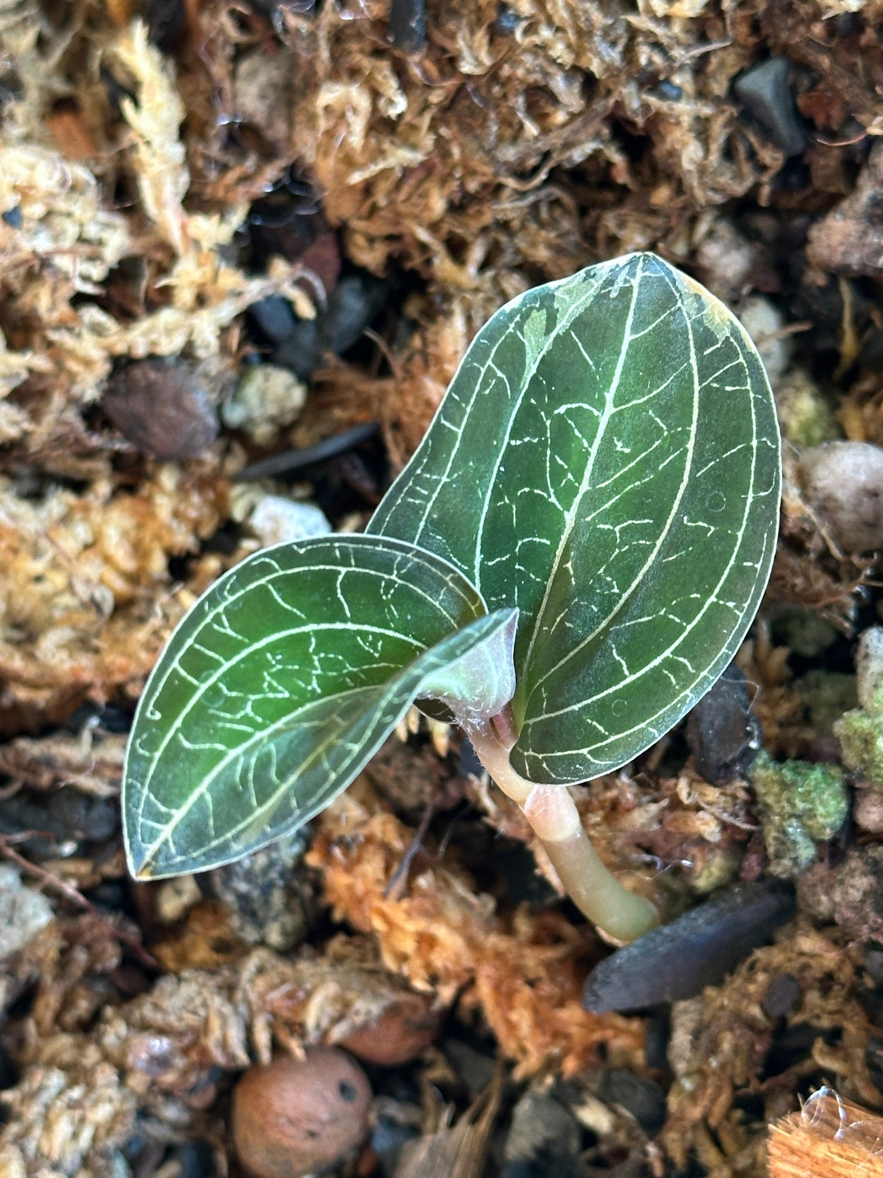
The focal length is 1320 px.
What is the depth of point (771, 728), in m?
0.094
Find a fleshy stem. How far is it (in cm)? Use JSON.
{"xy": [564, 839], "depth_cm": 8.5}
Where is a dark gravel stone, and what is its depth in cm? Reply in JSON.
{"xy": [689, 949], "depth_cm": 9.1}
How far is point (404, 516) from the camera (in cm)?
8.3
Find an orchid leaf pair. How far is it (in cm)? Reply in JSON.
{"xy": [486, 574], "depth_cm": 8.2}
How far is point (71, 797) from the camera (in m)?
0.105
